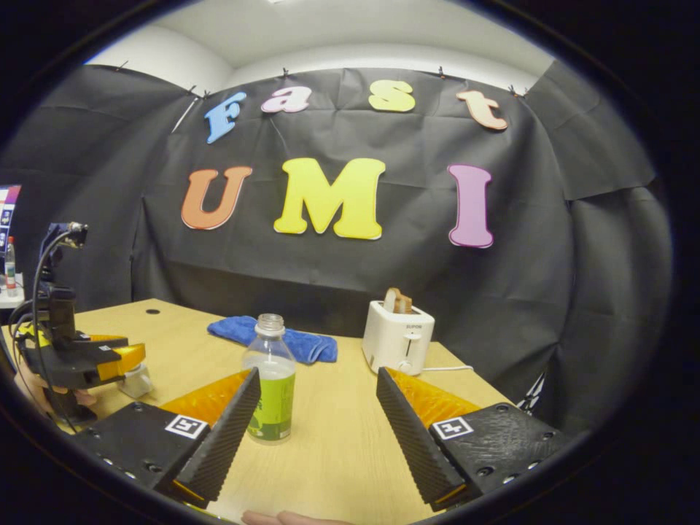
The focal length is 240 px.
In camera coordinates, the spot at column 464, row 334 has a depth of 0.645 m.
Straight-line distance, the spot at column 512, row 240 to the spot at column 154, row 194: 1.597 m.
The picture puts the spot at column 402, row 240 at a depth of 0.684 m.
